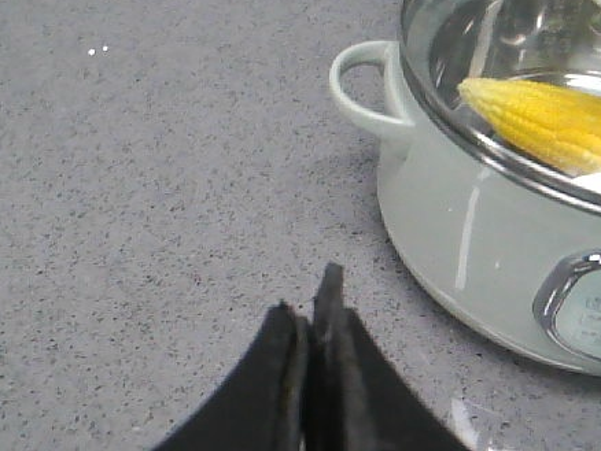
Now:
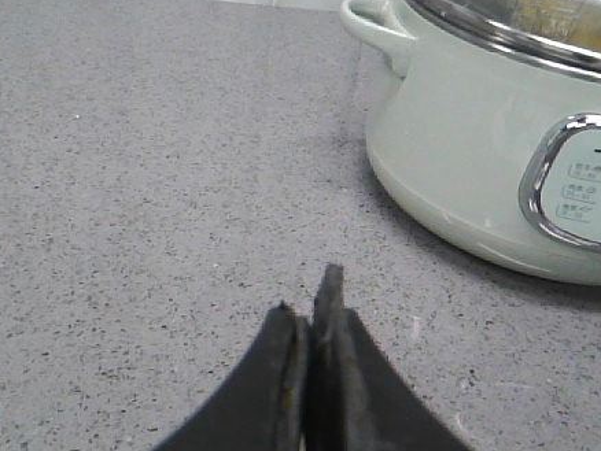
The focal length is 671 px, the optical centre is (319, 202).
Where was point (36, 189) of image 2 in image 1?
[42, 277]
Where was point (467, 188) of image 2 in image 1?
[477, 292]
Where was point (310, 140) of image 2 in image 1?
[326, 164]
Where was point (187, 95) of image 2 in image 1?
[195, 109]
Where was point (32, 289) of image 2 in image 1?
[40, 422]
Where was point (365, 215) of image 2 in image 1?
[380, 277]
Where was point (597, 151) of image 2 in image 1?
out of view
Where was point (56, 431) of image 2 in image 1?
out of view
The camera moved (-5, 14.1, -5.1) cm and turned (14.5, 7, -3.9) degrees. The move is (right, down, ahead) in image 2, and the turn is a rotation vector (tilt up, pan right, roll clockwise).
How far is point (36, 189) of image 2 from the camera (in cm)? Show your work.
In image 1: (42, 277)
Lens distortion: small
Without the rotation = (42, 277) rotated by (-14.5, -7, 3.9) degrees = (-93, 444)
Disparity in y = 444 - 189 = 255 px
Pixels from centre = 444 - 202 = 242 px
Depth = (focal length * move down - pixels from centre * move ahead) / disparity = (671 * 14.1 - 242 * (-5.1)) / 255 = (9461.1 - (-1234.2)) / 255 = 10695.3 / 255 = 41.9 cm
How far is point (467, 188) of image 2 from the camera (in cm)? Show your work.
In image 1: (477, 292)
Lens distortion: small
Without the rotation = (477, 292) rotated by (-14.5, -7, 3.9) degrees = (387, 480)
Disparity in y = 480 - 188 = 292 px
Pixels from centre = 480 - 202 = 278 px
Depth = (focal length * move down - pixels from centre * move ahead) / disparity = (671 * 14.1 - 278 * (-5.1)) / 292 = (9461.1 - (-1417.8)) / 292 = 10878.9 / 292 = 37.3 cm
